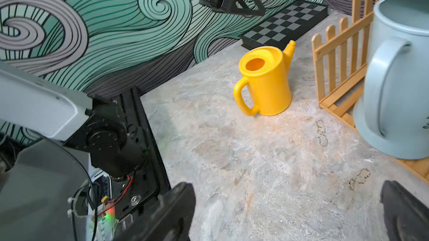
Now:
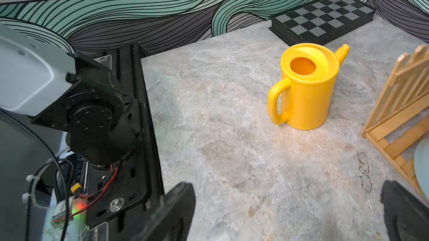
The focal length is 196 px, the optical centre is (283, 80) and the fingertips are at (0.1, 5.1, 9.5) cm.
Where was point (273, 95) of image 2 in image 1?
[236, 93]
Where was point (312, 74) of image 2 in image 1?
[261, 68]
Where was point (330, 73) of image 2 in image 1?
[274, 63]
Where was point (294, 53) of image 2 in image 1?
[248, 57]
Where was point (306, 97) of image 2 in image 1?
[263, 87]
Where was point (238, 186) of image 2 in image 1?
[225, 167]
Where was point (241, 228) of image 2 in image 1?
[229, 194]
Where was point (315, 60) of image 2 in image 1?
[264, 57]
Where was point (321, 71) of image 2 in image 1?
[268, 64]
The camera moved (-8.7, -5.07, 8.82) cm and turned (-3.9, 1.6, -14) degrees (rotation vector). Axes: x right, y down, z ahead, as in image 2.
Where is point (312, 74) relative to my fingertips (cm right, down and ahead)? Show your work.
Same point in image 1: (261, 68)
Lens distortion: small
With the camera's turn undone = (261, 68) rotated by (3.9, -1.6, 14) degrees = (261, 49)
Shift in x = 261 − 312 = -51 px
Pixels from centre = 261 − 283 = -22 px
Depth = (focal length × move right − pixels from centre × move ahead) / shift = (196 × (-8.7) − (-22) × 8.82) / (-51) = (-1705.2 − (-194.04)) / (-51) = -1511.16 / (-51) = 29.6 cm
Right of the camera = (x − centre x) × depth / focal length = (312 − 283) × 29.6 / 196 = 4.4 cm
Down from the camera = (y − centre y) × depth / focal length = (74 − 80) × 29.6 / 196 = -0.9 cm
Offset = (right, down, depth) − fingertips = (4.4, -0.9, 29.6) − (0.1, 5.1, 9.5) = (4.3, -6.0, 20.1) cm
Between the fingers? no
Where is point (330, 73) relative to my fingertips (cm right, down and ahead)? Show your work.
Same point in image 1: (274, 63)
Lens distortion: small
With the camera's turn undone = (274, 63) rotated by (3.9, -1.6, 14) degrees = (275, 47)
Shift in x = 275 − 330 = -55 px
Pixels from centre = 275 − 283 = -8 px
Depth = (focal length × move right − pixels from centre × move ahead) / shift = (196 × (-8.7) − (-8) × 8.82) / (-55) = (-1705.2 − (-70.56)) / (-55) = -1634.64 / (-55) = 29.7 cm
Right of the camera ≈ 7.0 cm
Down from the camera ≈ -0.9 cm
Offset = (right, down, depth) − fingertips = (7.0, -0.9, 29.7) − (0.1, 5.1, 9.5) = (6.9, -6.0, 20.2) cm
Between the fingers? no
